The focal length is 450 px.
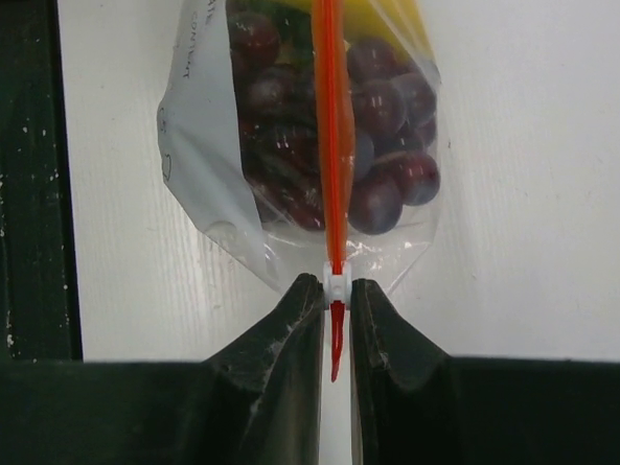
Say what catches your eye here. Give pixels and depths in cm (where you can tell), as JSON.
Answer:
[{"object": "small white slider", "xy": [336, 284], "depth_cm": 13.6}, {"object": "zipper strip", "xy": [330, 130]}]

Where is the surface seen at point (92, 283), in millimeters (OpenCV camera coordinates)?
(-165, 39, 358)

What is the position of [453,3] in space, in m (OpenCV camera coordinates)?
(0.122, -0.194, 0.372)

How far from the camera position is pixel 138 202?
363 millimetres

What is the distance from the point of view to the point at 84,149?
369 mm

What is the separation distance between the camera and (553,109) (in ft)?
1.175

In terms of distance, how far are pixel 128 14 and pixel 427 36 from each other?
0.247 metres

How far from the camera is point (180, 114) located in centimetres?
16.0

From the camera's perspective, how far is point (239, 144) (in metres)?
0.152

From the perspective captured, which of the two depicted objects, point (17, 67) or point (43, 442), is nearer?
point (43, 442)

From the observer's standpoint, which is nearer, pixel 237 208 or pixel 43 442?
pixel 43 442

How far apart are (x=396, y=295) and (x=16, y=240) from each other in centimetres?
29.5

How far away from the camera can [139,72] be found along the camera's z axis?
375 millimetres

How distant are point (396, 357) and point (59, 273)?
348 mm

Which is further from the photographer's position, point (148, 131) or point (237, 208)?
point (148, 131)

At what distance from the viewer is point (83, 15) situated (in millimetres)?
382

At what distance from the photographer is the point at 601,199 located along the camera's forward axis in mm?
348
